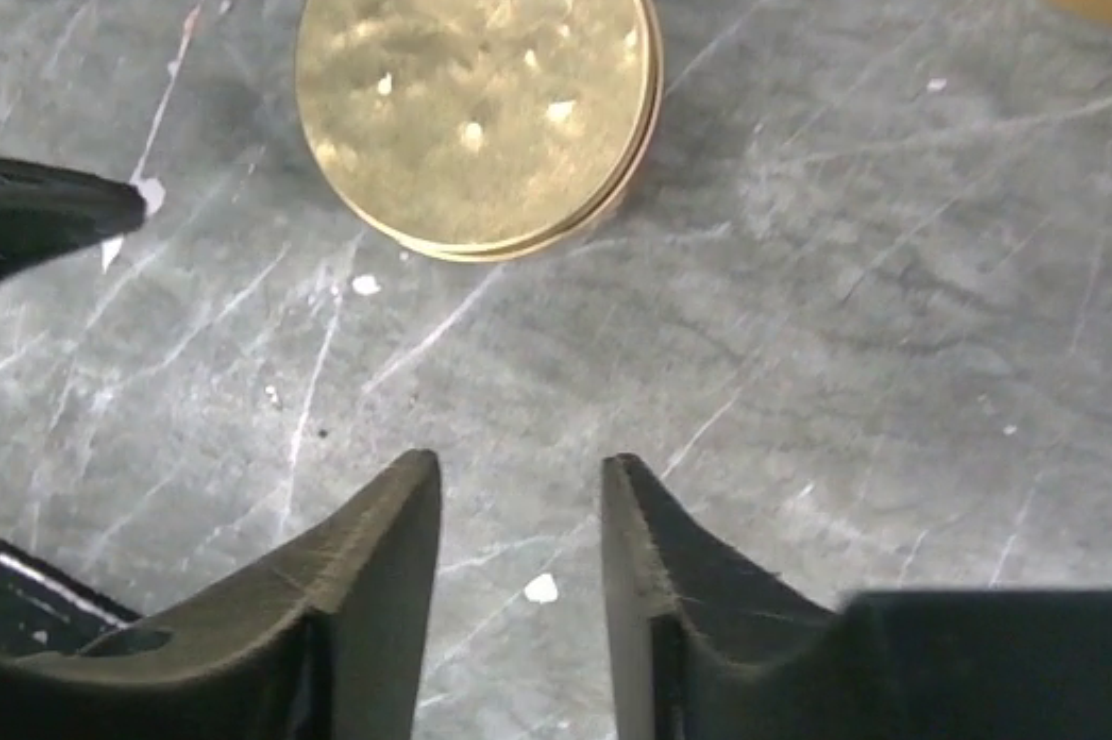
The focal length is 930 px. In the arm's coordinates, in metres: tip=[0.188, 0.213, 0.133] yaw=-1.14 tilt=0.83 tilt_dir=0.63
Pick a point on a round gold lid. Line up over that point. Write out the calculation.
Round gold lid: at (479, 66)
Going straight down, the gripper lands at: (626, 393)
Gap right in the image ≈ -0.024 m
Gap up in the image ≈ 0.078 m
Image right, in the arm's axes = (cos(yaw), sin(yaw)) = (cos(-1.14), sin(-1.14)) = (0.418, -0.909)
Image up, in the arm's axes = (-sin(yaw), cos(yaw)) = (0.909, 0.418)
Move = gap right × image right + gap up × image up = -0.024 × (0.418, -0.909) + 0.078 × (0.909, 0.418) = (0.061, 0.054) m
New position = tip + move = (0.188, 0.213) + (0.061, 0.054) = (0.249, 0.267) m
Distance to move = √(0.061² + 0.054²) = 0.081 m
Lined up before the move (within 0.02 m)? 0.081 ≥ 0.02, so no
